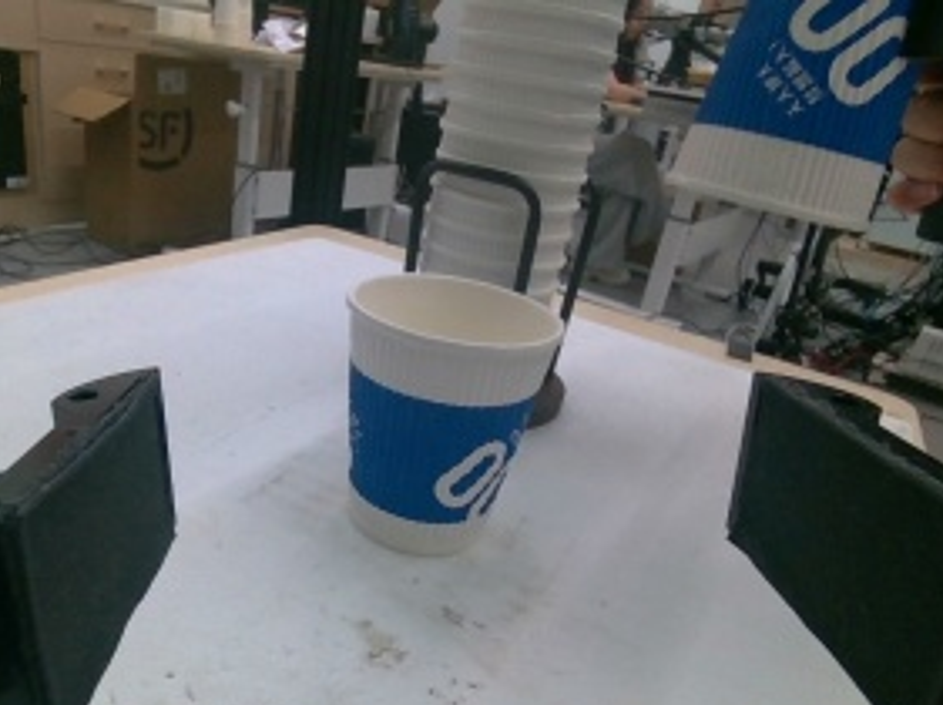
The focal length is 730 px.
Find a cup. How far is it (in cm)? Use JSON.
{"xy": [417, 438], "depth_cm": 25.3}
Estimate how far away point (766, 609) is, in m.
0.284
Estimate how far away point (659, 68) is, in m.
1.738
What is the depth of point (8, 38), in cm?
237.1
